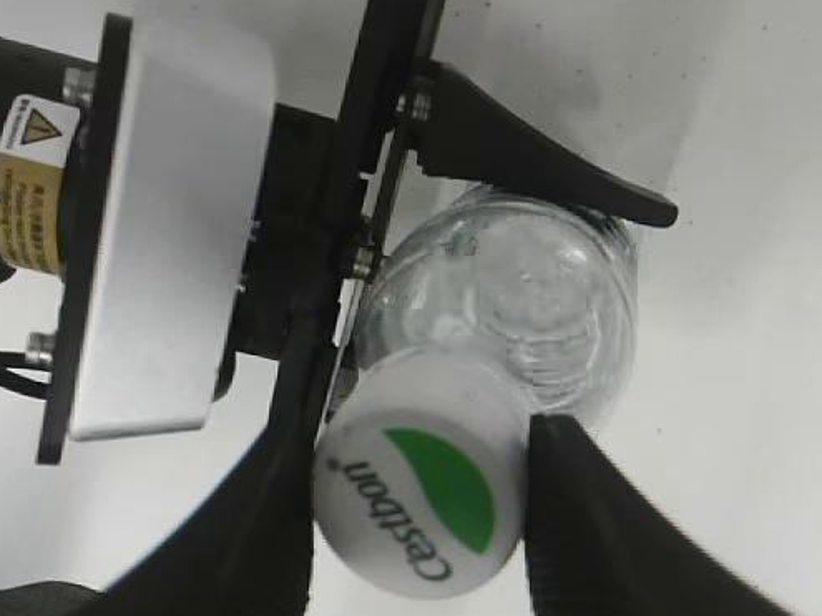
The white cap sits 0.7 cm from the gripper's fingertips.
